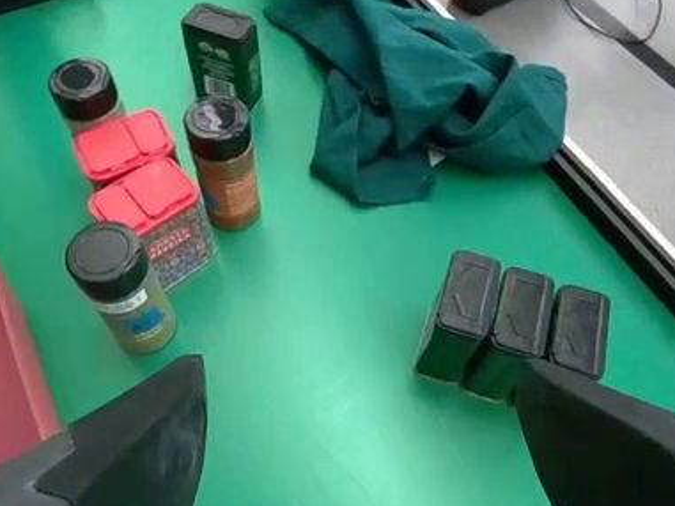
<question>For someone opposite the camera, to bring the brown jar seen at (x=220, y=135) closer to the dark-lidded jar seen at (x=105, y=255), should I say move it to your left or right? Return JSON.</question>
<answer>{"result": "right"}</answer>
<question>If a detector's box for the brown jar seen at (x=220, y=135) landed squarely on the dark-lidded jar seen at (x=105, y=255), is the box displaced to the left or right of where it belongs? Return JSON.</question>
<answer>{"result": "left"}</answer>
